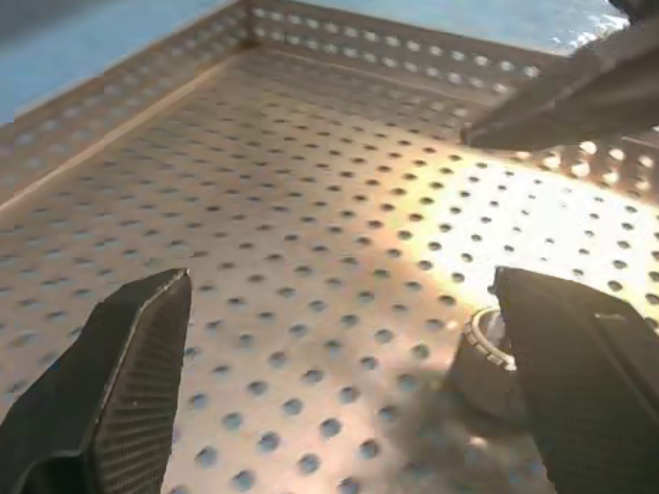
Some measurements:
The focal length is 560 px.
Work out whether the spot at pixel 275,377 or the spot at pixel 534,424 is the more distant one.
A: the spot at pixel 275,377
B: the spot at pixel 534,424
-> A
Is the spot at pixel 61,148 nearer to the point the photo was taken from than the spot at pixel 187,451?
A: No
B: Yes
-> A
So how far away from us is the spot at pixel 102,23 in this picture?
A: 30.2 inches
B: 17.3 inches
-> B
Tell me the distance from the camera to the spot at pixel 485,317.
A: 4.2 inches
B: 7.8 inches
-> B
How far is the spot at pixel 455,254 from me, looking through this camera?
A: 19.4 inches
B: 10.2 inches
-> B
